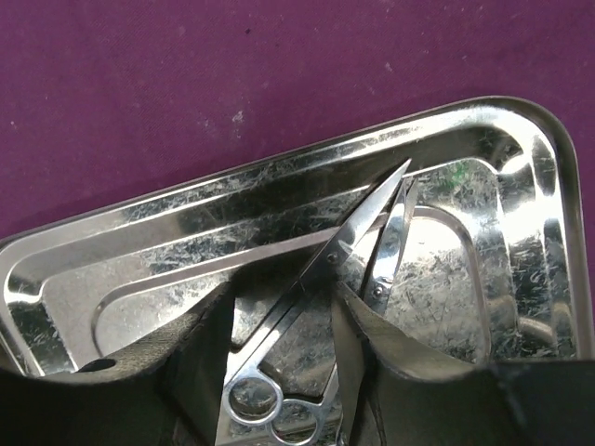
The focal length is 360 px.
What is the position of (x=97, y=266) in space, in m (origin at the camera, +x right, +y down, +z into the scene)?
(-0.088, 0.017, 0.153)

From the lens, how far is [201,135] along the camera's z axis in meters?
0.139

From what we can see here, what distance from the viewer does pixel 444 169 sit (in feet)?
0.457

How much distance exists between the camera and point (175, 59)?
0.132m

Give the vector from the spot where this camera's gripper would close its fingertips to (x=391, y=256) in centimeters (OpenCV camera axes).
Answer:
(4.4, -1.2, 0.1)

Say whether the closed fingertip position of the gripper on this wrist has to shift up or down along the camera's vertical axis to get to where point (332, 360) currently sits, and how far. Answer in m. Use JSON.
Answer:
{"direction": "down", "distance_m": 0.036}

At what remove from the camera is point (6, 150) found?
5.58 inches

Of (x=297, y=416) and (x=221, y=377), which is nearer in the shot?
(x=221, y=377)

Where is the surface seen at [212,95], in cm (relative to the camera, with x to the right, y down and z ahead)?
(-3.4, -4.9, 13.5)

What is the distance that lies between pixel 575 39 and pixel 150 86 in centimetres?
15.5

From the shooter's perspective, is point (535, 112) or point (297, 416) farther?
point (297, 416)

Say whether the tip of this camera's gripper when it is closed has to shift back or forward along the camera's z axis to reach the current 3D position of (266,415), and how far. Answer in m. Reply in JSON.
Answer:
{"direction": "forward", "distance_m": 0.023}

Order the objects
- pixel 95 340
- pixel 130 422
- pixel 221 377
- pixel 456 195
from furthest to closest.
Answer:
pixel 95 340
pixel 456 195
pixel 221 377
pixel 130 422

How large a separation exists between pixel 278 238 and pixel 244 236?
0.014m

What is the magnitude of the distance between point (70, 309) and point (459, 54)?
191 mm

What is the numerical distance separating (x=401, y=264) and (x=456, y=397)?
110mm

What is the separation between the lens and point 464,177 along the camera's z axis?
0.140m

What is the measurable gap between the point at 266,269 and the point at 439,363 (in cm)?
9.4

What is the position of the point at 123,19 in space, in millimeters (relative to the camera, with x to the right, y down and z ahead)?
(-65, -74, 129)

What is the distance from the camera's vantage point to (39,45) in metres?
0.132

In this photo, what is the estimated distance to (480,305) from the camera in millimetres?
154

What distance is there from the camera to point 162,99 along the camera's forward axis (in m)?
0.136

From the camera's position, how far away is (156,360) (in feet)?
0.243

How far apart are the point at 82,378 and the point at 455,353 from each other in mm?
149

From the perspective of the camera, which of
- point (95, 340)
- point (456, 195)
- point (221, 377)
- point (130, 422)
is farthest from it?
point (95, 340)

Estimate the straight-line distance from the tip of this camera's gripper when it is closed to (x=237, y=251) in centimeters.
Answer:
2.4

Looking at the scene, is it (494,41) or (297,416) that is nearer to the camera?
(494,41)
